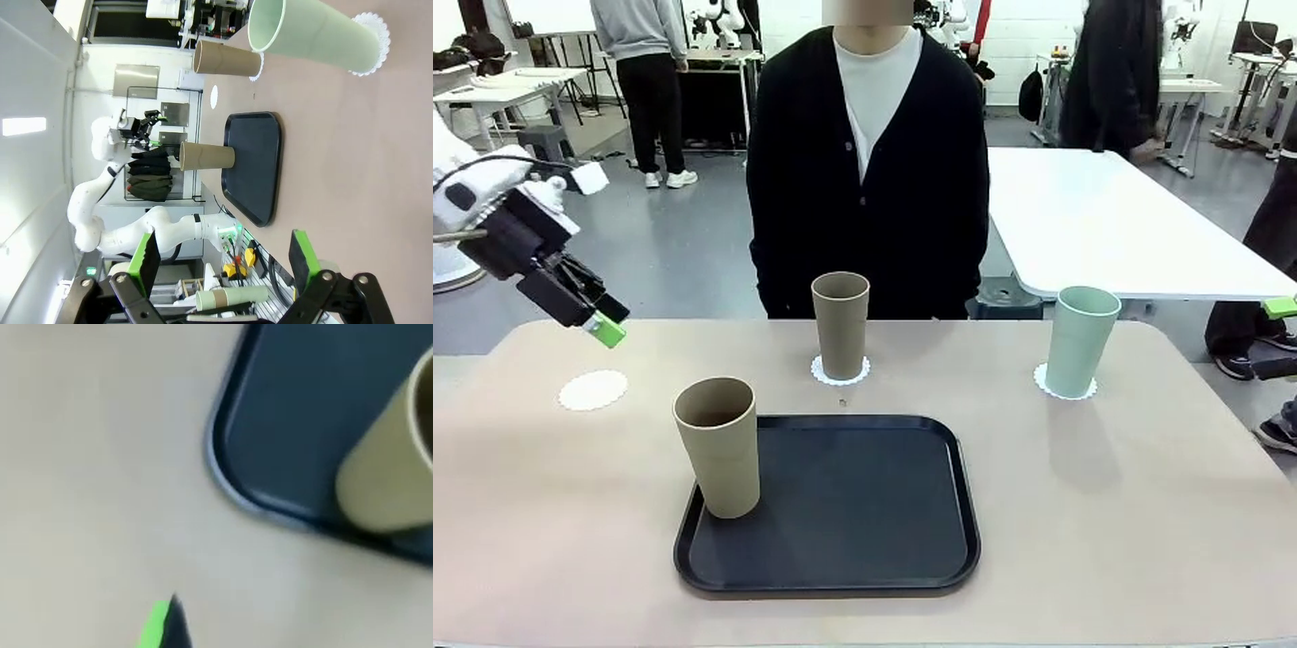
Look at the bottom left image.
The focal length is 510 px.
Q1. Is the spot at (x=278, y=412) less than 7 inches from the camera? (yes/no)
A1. No.

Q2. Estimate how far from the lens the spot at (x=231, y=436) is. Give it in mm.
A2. 369

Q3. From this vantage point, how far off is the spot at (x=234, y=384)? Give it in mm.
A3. 372

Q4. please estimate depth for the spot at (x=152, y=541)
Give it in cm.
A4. 35.2

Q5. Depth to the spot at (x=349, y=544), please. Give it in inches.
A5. 14.1

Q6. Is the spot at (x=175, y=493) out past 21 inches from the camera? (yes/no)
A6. No.

